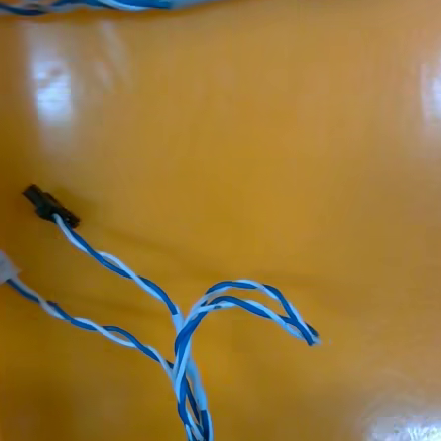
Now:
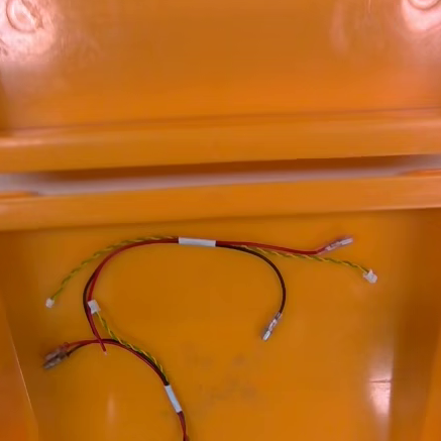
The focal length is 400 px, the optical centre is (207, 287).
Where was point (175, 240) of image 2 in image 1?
out of view
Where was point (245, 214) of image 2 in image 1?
out of view
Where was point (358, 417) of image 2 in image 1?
out of view
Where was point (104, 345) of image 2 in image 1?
out of view
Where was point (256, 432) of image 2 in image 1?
out of view
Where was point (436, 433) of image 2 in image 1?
out of view
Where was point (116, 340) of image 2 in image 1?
out of view
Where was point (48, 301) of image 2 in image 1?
out of view
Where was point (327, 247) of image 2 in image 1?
out of view
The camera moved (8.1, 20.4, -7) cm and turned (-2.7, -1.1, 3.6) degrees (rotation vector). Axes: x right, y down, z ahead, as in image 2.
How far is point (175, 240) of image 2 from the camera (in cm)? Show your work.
Same point in image 1: out of view, so can't triangulate
Depth ≈ 24.9 cm
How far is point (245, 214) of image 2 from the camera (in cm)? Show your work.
Same point in image 1: out of view, so can't triangulate
Depth ≈ 18.0 cm
